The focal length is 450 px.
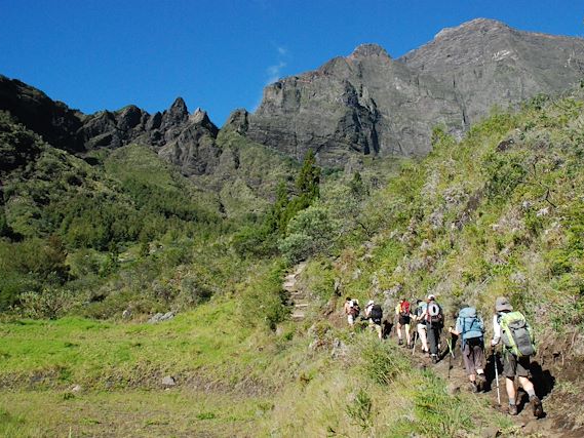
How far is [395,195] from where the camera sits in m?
23.7

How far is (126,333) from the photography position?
23.5m

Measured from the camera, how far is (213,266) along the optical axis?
3367cm

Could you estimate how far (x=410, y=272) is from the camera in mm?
15382

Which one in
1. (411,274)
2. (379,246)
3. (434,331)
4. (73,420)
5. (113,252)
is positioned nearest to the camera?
(434,331)

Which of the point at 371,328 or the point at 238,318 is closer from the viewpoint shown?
the point at 371,328

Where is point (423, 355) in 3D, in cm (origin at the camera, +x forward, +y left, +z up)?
(1142, -334, -347)

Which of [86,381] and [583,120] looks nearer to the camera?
[583,120]

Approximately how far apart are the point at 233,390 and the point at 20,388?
788 centimetres

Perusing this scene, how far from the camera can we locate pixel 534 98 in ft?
49.8

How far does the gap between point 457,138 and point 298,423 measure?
2275 cm

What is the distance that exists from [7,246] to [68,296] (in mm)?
44871

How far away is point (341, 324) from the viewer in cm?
1708

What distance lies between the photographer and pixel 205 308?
1025 inches

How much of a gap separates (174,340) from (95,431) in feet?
32.2

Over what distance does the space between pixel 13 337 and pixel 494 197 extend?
21229 mm

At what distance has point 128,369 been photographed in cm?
1774

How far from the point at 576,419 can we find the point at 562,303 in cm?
216

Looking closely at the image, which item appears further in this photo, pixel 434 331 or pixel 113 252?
pixel 113 252

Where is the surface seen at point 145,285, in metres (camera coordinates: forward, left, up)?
(33.46, 10.87, -4.95)

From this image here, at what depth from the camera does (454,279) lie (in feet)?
40.4

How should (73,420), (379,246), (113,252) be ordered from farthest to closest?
(113,252) > (379,246) > (73,420)

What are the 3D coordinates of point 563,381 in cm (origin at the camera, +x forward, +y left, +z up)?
(682, -414, -247)
